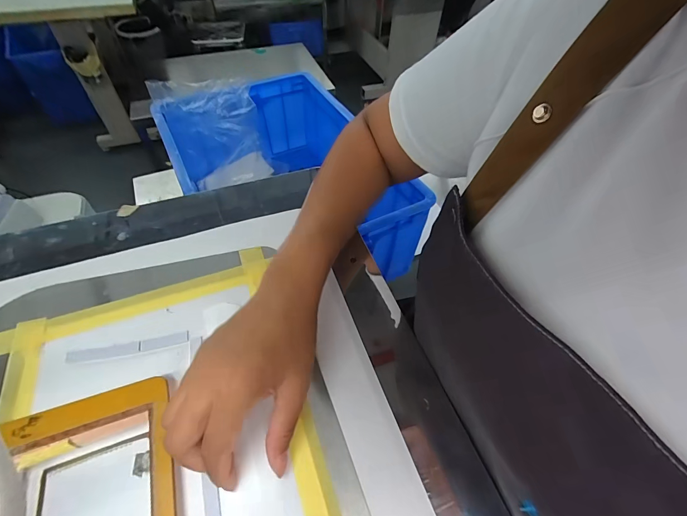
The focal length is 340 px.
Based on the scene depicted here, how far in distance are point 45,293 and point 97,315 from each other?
0.069 metres

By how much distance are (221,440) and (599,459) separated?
211 mm

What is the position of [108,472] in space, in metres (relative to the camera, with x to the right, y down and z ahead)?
(-0.172, 0.156, 0.250)

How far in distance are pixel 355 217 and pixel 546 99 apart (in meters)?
0.197

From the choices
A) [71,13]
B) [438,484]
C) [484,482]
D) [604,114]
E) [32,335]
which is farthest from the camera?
[71,13]

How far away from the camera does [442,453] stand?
0.325 metres

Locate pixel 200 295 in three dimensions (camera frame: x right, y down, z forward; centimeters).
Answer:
(-14.4, 3.8, 34.1)

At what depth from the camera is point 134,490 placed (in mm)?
246

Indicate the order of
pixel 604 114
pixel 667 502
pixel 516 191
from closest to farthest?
pixel 667 502 → pixel 604 114 → pixel 516 191

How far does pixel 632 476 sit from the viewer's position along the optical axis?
0.155 m

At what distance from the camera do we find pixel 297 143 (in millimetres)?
905

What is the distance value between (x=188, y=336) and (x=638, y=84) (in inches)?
14.25

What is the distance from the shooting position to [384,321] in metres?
0.577

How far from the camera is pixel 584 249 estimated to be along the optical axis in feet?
0.578

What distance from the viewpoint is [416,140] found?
0.316 metres

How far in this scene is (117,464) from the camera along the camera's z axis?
0.254m

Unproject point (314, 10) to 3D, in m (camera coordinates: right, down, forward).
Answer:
(-0.204, -1.747, 2.340)

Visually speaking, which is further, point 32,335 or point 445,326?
point 32,335

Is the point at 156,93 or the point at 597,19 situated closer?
the point at 597,19

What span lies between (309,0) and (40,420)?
2.708 meters

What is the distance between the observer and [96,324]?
1.051 ft

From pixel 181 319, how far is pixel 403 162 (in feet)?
0.936

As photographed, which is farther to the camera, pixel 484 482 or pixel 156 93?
pixel 156 93
